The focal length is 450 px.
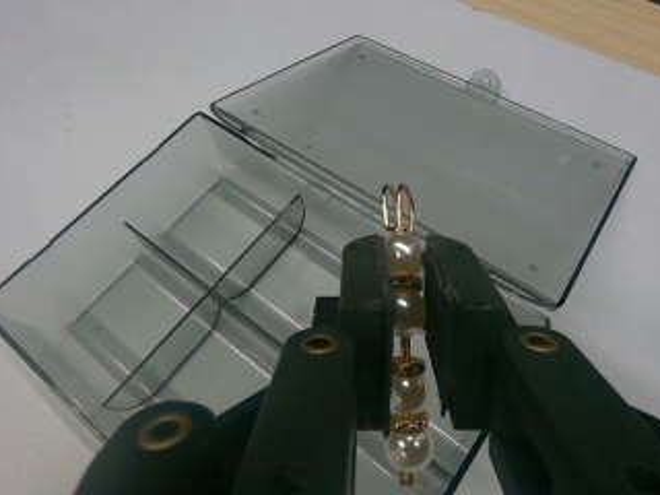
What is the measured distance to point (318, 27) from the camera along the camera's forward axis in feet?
1.008

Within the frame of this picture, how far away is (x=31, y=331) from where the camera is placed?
0.663 feet

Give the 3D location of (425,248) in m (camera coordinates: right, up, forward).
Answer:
(0.022, 0.000, 0.100)

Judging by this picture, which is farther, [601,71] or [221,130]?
[601,71]

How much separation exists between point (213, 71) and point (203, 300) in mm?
174

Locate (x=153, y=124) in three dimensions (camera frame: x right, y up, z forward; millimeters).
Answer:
(-108, 76, 284)

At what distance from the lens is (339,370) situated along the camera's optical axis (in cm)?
6.5

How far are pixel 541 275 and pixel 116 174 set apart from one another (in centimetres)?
23.8

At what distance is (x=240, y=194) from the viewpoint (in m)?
0.248

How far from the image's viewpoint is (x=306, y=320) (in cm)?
20.7

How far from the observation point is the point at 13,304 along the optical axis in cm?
19.5

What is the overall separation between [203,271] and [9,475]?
114 millimetres

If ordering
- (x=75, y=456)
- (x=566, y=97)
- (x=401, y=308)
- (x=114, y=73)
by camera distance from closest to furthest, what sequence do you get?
1. (x=401, y=308)
2. (x=75, y=456)
3. (x=566, y=97)
4. (x=114, y=73)

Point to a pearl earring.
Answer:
(403, 310)

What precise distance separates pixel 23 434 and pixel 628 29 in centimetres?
41.8

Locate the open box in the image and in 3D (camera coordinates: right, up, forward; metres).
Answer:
(60, 300), at (-0.122, -0.024, 0.214)

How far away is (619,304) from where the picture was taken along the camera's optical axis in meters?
0.191

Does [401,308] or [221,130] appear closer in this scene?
[401,308]

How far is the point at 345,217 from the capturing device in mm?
228
